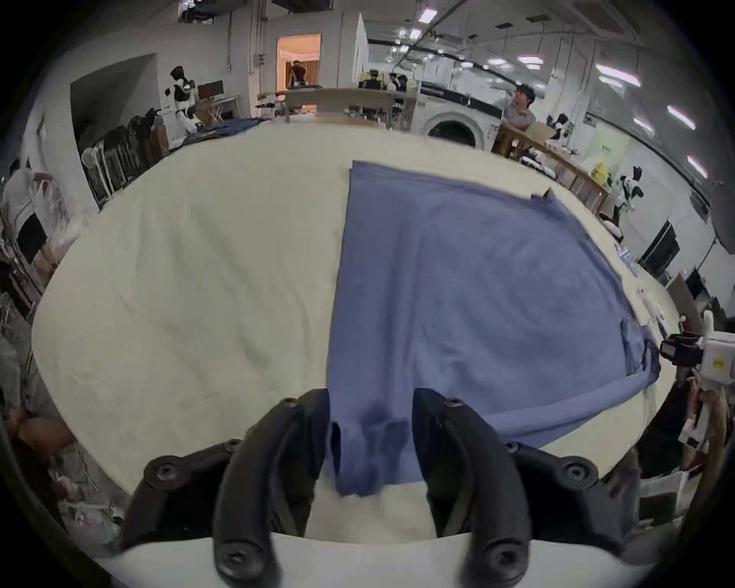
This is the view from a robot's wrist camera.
| point (x=503, y=221) camera range | 310 mm |
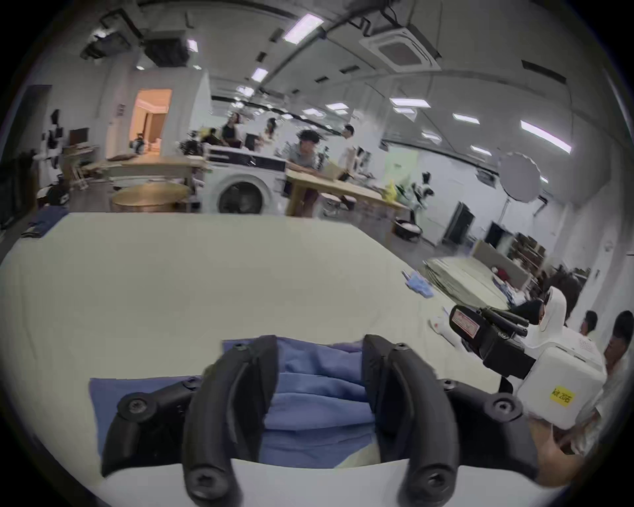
| point (x=413, y=256) camera range | 3071 mm |
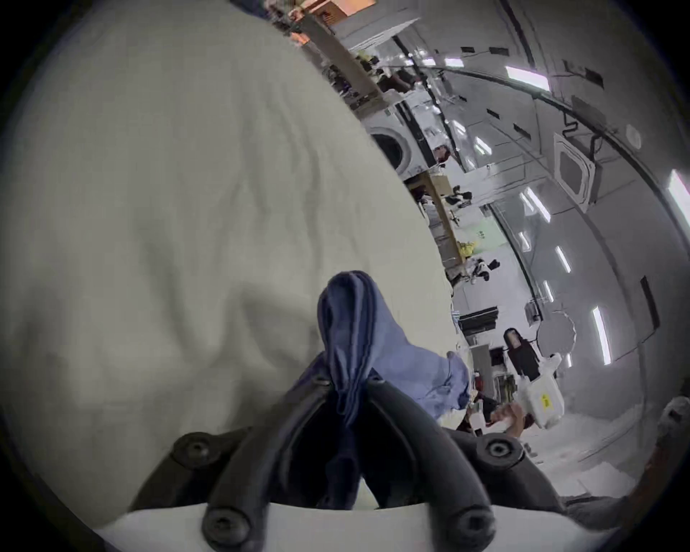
| point (x=405, y=131) camera range | 1130 mm |
